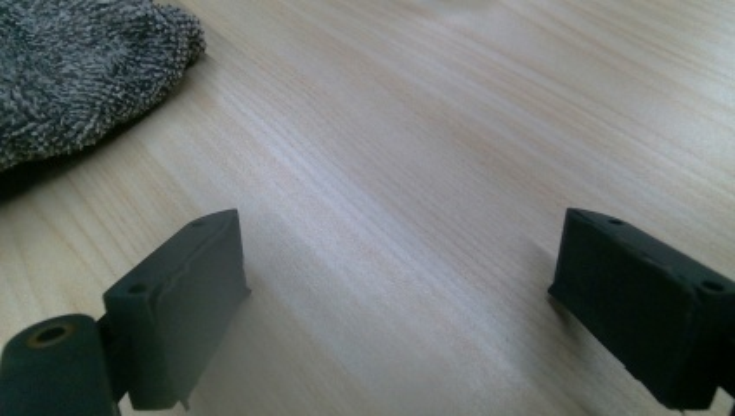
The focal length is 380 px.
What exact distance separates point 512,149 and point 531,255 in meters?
0.037

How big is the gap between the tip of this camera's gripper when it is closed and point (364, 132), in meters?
0.036

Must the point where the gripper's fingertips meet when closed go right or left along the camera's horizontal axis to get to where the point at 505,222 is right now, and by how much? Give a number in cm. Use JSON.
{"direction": "right", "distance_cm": 3.2}

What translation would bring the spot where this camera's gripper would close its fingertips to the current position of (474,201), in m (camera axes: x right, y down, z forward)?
(0.024, -0.008, 0.002)

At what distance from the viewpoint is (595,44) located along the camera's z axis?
0.147 m

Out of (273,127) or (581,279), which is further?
(273,127)

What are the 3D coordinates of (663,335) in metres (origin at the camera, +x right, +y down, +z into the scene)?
(0.049, 0.021, 0.062)

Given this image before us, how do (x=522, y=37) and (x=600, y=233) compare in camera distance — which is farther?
(x=522, y=37)

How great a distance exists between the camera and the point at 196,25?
0.451ft

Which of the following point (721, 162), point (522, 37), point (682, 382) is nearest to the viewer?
point (682, 382)

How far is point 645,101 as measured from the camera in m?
0.133

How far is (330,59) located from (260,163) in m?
0.052

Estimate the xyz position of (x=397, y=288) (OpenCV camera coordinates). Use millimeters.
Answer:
(8, 22, 102)

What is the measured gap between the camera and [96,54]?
0.446ft

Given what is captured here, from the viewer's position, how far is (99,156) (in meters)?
0.124

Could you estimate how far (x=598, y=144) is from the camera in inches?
4.87

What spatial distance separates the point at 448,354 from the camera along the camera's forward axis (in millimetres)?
94

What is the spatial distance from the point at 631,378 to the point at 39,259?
161mm

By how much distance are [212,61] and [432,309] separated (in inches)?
4.79

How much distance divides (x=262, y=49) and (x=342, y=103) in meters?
0.043

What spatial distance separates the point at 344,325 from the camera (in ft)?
0.319

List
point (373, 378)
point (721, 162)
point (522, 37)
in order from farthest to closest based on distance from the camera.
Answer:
point (522, 37), point (721, 162), point (373, 378)

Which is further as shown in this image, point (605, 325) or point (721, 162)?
point (721, 162)

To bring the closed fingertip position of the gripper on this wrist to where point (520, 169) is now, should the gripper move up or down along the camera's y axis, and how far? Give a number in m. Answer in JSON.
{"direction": "up", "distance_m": 0.019}

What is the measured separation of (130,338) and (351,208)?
67mm

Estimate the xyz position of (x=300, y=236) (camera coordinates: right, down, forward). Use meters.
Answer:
(-0.019, 0.008, 0.109)

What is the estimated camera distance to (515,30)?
151 millimetres
